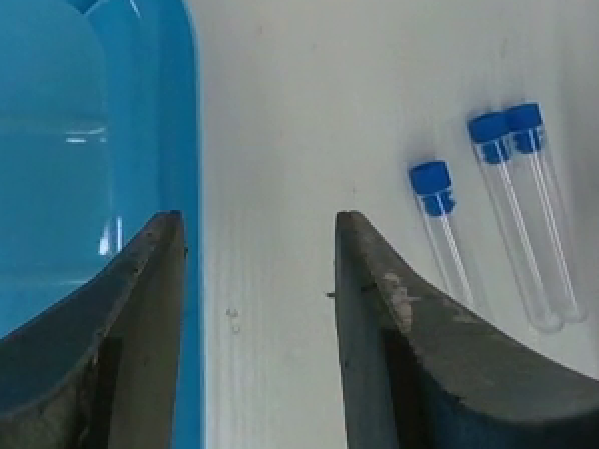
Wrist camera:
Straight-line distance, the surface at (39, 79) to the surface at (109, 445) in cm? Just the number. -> 16.0
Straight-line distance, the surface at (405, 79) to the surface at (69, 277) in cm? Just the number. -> 13.3
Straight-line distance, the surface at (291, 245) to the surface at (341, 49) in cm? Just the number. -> 6.9
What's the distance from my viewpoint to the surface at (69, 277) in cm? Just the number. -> 22.1
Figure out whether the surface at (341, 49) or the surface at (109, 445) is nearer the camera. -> surface at (109, 445)
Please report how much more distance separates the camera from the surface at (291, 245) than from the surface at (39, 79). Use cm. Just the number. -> 4.5
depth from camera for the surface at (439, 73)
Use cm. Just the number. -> 28.1
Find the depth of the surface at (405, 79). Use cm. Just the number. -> 27.4
